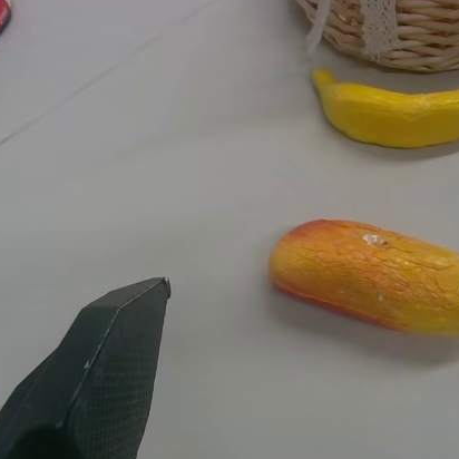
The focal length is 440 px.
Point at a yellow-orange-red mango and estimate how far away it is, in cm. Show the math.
Position in the image: (399, 282)
Edges: (365, 319), (392, 232)
Size in the image = √((392 − 365)² + (319 − 232)²) = 91 px
Physical size ≈ 4.3 cm
Distance from the camera = focal length × physical size ÷ size in the image = 440 × 4.3 ÷ 91 = 20.8 cm
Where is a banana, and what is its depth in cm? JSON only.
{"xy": [372, 115], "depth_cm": 26.5}
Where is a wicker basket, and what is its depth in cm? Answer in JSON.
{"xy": [449, 29], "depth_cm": 27.5}
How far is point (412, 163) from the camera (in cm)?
26.8
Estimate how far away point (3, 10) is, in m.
0.376
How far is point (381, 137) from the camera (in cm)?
27.1
